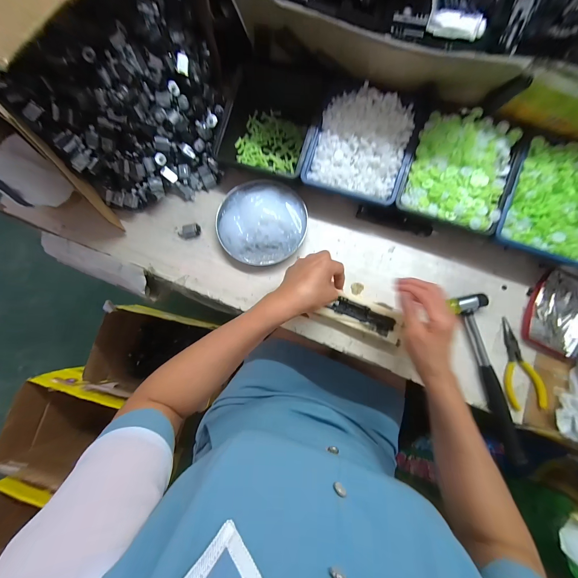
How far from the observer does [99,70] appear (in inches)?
13.54

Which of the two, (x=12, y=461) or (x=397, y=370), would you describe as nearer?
(x=397, y=370)

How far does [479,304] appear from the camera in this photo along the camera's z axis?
38.9 centimetres

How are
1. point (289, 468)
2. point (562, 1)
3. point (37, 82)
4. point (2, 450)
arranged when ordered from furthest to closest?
point (2, 450), point (37, 82), point (562, 1), point (289, 468)

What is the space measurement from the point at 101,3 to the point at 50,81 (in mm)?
121

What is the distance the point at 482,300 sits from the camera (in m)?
0.39

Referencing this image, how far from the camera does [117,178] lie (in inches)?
16.48

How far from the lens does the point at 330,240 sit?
43.5 cm

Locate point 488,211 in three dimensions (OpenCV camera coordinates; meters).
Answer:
(0.281, -0.109, 0.371)

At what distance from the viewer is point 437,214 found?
1.262 ft

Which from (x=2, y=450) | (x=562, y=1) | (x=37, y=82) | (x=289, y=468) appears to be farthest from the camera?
(x=2, y=450)

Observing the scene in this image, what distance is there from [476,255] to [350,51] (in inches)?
13.87

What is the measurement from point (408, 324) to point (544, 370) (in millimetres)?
244

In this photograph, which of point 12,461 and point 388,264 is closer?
point 388,264

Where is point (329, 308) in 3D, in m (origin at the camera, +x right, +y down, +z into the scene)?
(0.060, 0.028, 0.392)

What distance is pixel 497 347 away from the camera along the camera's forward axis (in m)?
0.40

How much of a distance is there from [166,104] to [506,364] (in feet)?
2.07

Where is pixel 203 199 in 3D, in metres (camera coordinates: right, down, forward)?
(-0.148, -0.156, 0.457)

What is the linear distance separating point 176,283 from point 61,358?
4.556ft

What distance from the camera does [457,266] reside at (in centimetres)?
41.9

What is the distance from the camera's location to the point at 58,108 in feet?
1.20

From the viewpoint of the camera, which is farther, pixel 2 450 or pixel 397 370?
pixel 2 450

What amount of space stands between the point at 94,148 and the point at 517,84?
57.9 cm
